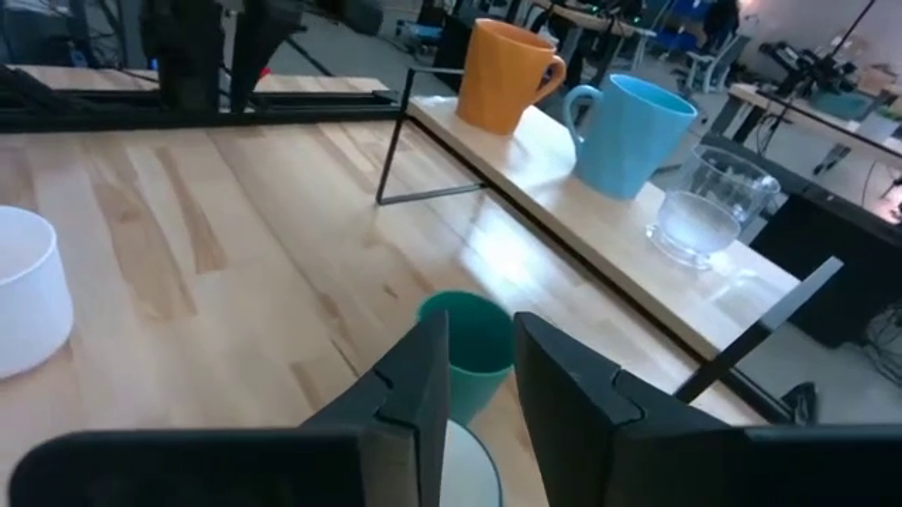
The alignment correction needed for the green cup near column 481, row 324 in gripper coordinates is 14mm to the right and 125mm down.
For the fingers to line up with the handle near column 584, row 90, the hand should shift 118mm to the right.
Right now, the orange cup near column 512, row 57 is 404mm from the gripper tips.
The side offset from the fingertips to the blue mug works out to 162mm to the right.
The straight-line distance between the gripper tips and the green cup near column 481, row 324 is 253mm.
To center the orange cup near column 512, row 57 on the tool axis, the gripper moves 51mm to the right and 76mm up.
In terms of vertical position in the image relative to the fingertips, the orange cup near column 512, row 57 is further up.
